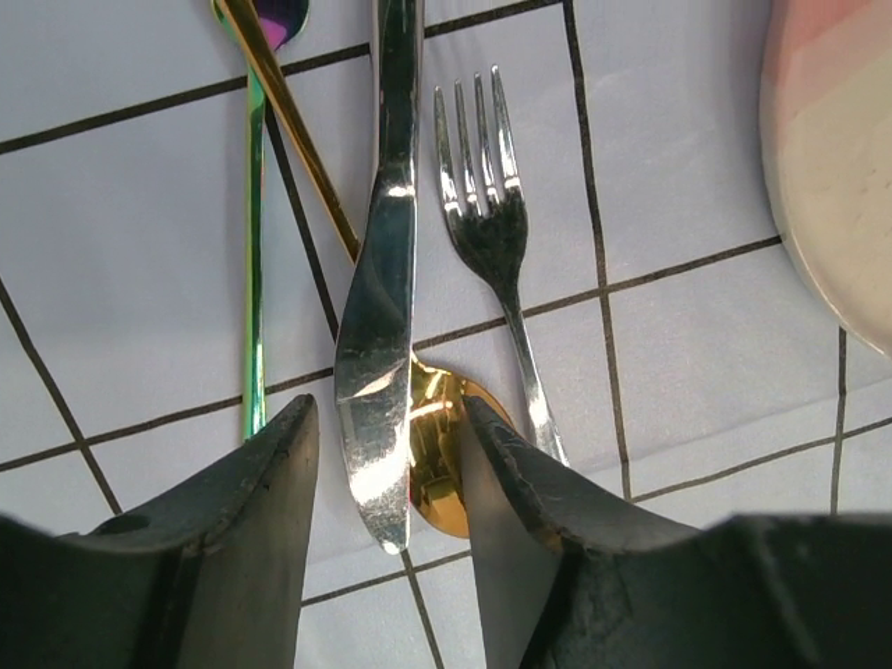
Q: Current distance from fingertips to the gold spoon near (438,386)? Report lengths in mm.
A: The fingertips are 35 millimeters from the gold spoon near (438,386).
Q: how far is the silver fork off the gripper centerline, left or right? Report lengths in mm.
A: About 28 millimeters right, I think.
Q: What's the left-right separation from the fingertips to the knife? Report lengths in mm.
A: Best guess: 4 millimeters left.
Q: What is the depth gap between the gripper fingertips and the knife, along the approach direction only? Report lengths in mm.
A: 12 millimeters or so.
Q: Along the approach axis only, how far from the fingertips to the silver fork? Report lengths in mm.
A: 50 millimeters in the pointing direction.
